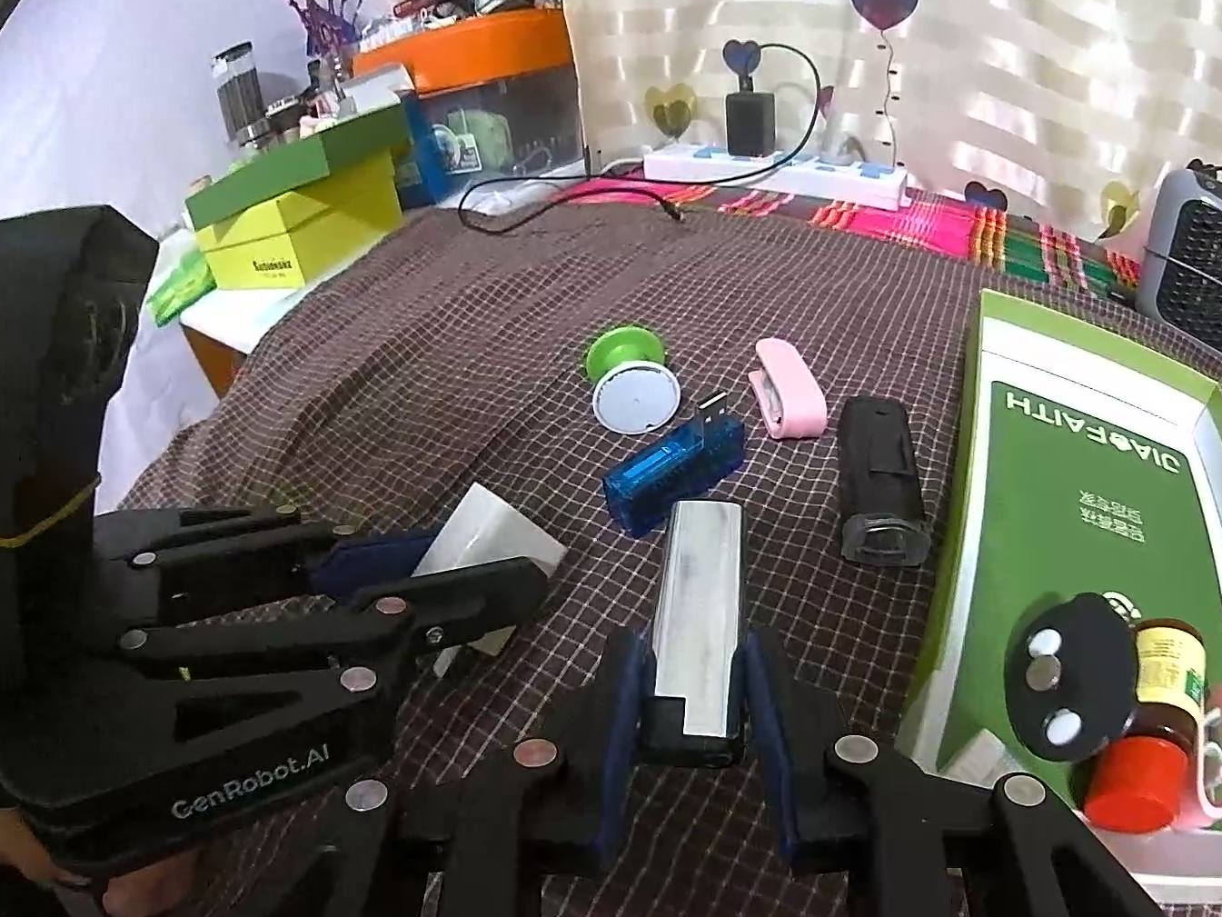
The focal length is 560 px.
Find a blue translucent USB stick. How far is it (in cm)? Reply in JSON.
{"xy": [682, 465], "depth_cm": 18.5}
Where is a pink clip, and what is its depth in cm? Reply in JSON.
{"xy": [789, 395], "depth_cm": 20.2}
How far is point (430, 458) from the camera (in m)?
0.223
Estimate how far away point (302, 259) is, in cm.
39.4
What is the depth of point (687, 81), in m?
0.506
